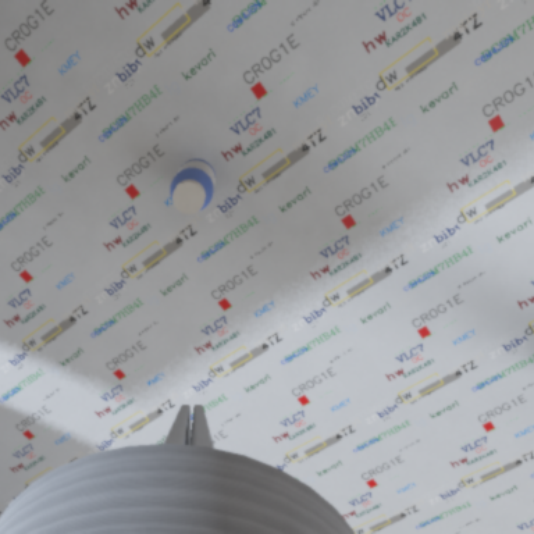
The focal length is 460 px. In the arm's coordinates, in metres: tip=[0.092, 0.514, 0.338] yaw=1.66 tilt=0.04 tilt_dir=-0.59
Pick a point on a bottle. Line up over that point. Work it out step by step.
Bottle: at (192, 187)
Going straight down, the gripper lands at: (221, 185)
Offset right in the picture ≈ -0.023 m
Offset up in the picture ≈ 0.019 m
Picture right, in the arm's axes = (cos(yaw), sin(yaw)) = (cos(1.66), sin(1.66)) = (-0.089, 0.996)
Picture up, in the arm's axes = (-sin(yaw), cos(yaw)) = (-0.996, -0.089)
Move = offset right × picture right + offset up × picture up = -0.023 × (-0.089, 0.996) + 0.019 × (-0.996, -0.089) = (-0.017, -0.025) m
Goal = tip + move = (0.092, 0.514) + (-0.017, -0.025) = (0.075, 0.489) m
Length of the move = √((-0.017)² + (-0.025)²) = 0.030 m
Lined up already (within 0.02 m)? 0.030 ≥ 0.02, so no
